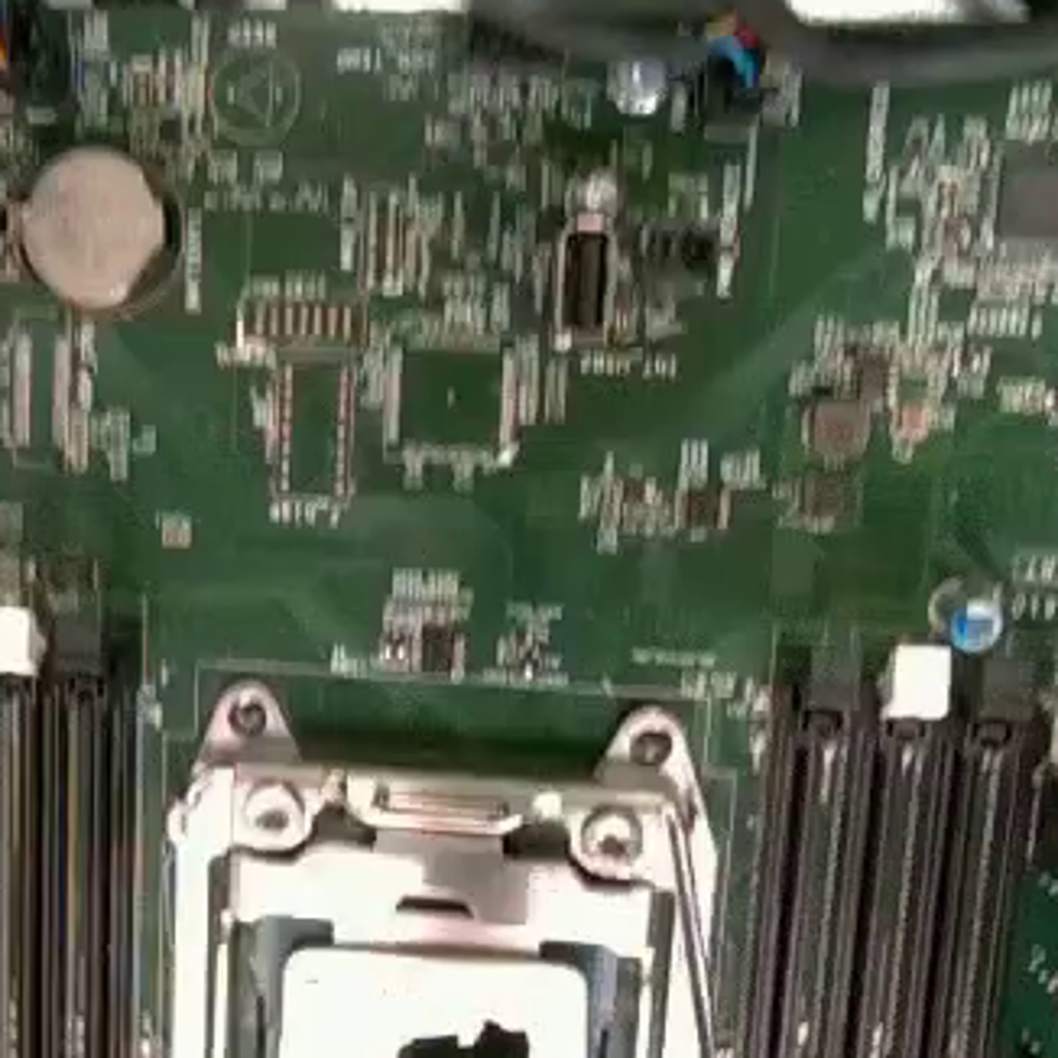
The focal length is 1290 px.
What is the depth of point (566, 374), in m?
0.172
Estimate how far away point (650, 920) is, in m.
0.175
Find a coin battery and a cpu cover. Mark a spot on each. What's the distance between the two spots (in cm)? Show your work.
Coin battery: pixel (95, 228), depth ≈ 17.0 cm
Cpu cover: pixel (436, 842), depth ≈ 17.5 cm
Gap across the image ≈ 9.4 cm
Depth gap = 17.5 − 17.0 = 0.5 cm
Distance = √(gap across the image² + depth gap²) = √(9.4² + 0.5²) = 9.4 cm
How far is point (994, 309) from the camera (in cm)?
16.5
